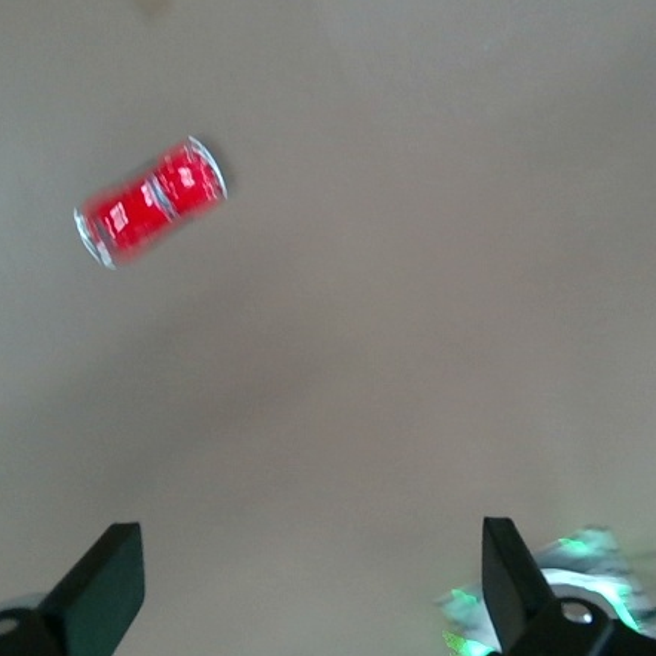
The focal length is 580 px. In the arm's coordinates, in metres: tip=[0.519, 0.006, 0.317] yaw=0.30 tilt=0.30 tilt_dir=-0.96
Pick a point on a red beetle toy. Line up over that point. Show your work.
Red beetle toy: pixel (150, 201)
Going straight down, the gripper lands at: (300, 245)
Error right in the picture ≈ -0.112 m
Error up in the picture ≈ 0.040 m
Picture right, in the arm's axes = (cos(yaw), sin(yaw)) = (cos(0.30), sin(0.30)) = (0.955, 0.296)
Picture up, in the arm's axes = (-sin(yaw), cos(yaw)) = (-0.296, 0.955)
Move = error right * picture right + error up * picture up = -0.112 * (0.955, 0.296) + 0.040 * (-0.296, 0.955) = (-0.119, 0.005) m
Target = tip + move = (0.519, 0.006) + (-0.119, 0.005) = (0.400, 0.011) m
Length of the move = sqrt((-0.119)^2 + 0.005^2) = 0.119 m
Lined up before moving (within 0.02 m)? 0.119 >= 0.02, so no
